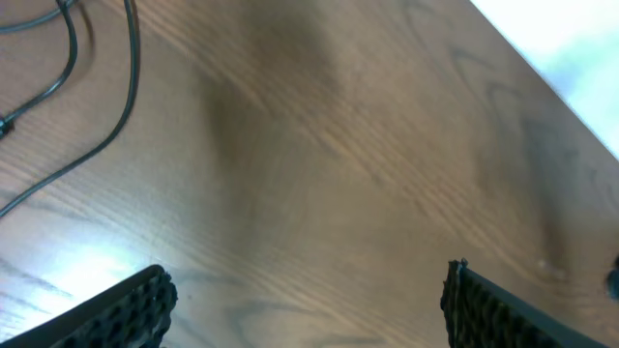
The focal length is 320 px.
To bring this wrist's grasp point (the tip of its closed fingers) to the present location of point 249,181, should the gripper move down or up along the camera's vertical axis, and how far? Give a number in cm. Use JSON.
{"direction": "up", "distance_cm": 2.6}

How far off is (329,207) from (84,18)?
1.036 feet

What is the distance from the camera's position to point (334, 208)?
394 millimetres

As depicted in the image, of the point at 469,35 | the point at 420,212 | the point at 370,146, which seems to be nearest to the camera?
the point at 370,146

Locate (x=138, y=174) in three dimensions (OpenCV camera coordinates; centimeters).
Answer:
(-17.0, 0.0, 30.7)

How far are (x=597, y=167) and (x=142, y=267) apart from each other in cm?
84.1

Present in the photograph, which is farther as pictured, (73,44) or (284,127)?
(284,127)

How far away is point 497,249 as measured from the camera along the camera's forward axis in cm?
51.7

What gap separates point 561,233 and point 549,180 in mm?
107

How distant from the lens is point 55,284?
27.8 cm

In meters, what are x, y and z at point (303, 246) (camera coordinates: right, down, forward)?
(-0.010, 0.087, 0.377)

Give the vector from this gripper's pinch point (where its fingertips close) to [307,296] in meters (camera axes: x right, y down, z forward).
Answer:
(-0.005, 0.113, 0.282)

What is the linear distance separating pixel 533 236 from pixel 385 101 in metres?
0.385

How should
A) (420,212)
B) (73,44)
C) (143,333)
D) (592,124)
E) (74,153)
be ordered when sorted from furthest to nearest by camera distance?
(592,124)
(420,212)
(74,153)
(73,44)
(143,333)

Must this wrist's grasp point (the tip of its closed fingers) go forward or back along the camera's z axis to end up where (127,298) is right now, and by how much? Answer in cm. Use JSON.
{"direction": "back", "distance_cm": 2.2}

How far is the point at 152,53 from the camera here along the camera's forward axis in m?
0.313

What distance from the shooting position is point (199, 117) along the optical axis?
331 mm

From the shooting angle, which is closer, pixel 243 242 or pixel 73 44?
pixel 73 44

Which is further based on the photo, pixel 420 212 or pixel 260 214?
pixel 420 212

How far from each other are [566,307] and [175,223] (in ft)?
2.335

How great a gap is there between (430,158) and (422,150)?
0.065 ft

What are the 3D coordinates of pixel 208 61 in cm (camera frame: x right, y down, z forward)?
(-11.1, -12.2, 33.6)

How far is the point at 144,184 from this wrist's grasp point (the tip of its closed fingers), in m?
0.270

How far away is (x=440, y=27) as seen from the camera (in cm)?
47.3

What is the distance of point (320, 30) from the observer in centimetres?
39.1

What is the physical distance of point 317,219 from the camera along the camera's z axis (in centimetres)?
38.5

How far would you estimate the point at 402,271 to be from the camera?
0.437 meters
